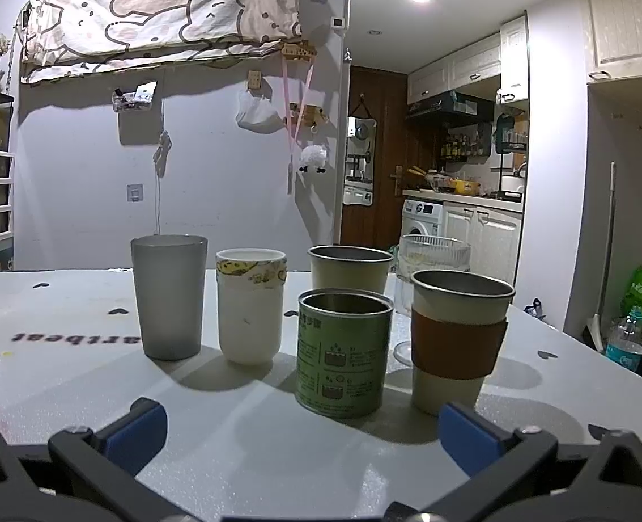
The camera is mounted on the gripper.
Tell me the distance from the viewpoint to the surface at (594, 268). Use m.
Answer: ~1.58 m
At what distance from the camera does the green tin at (344, 354) appear? Use m.
Answer: ~0.30 m
Guess how far the surface at (426, 109) is from the lens. Use m.
Answer: ~3.15 m
How far away does the surface at (480, 132) sit from the point where this was shot? Use m.
Answer: ~3.06 m
For this image, is the camera closer to the surface at (141, 150) or not, when compared with the surface at (147, 340)?
Answer: No
Work out whether the surface at (622, 304) or the surface at (108, 132) is the more distant one.
Answer: The surface at (622, 304)
distance the surface at (594, 268) and the green tin at (344, 354)
Use m.
Answer: ~1.75 m
